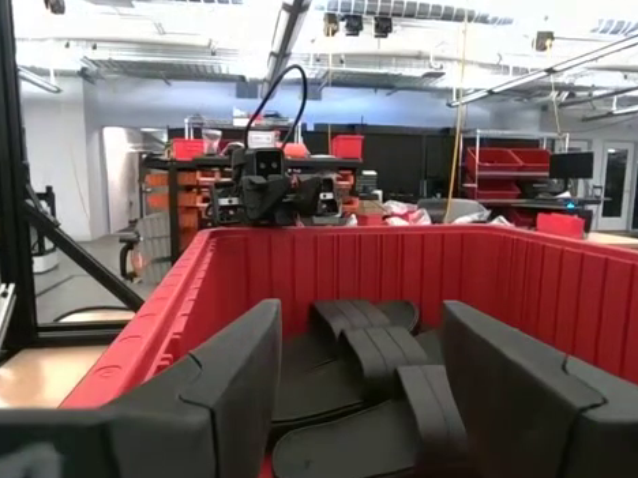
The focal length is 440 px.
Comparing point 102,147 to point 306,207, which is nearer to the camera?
point 306,207

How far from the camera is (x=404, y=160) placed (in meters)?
4.662

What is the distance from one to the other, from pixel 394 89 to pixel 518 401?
5.469 m

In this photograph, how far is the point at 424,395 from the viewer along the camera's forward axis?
0.342m

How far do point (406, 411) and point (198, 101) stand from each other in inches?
210.38

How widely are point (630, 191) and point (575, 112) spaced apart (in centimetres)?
113.5

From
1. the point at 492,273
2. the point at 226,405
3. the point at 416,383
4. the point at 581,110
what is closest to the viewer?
the point at 226,405

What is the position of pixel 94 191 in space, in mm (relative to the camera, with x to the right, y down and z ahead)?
(-2600, -551, 5077)

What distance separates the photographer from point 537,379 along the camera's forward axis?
0.215 ft

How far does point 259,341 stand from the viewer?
0.080m

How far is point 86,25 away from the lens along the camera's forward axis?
4410mm

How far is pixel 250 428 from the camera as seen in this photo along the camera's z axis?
7.7 centimetres

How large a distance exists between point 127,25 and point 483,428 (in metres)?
5.292

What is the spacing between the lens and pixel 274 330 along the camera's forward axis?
93 mm

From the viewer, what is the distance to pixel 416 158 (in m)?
4.673

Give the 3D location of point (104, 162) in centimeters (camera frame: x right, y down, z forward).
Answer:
(-250.4, -88.8, 511.0)

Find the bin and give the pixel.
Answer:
[206, 288]

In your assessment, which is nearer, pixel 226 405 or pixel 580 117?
pixel 226 405
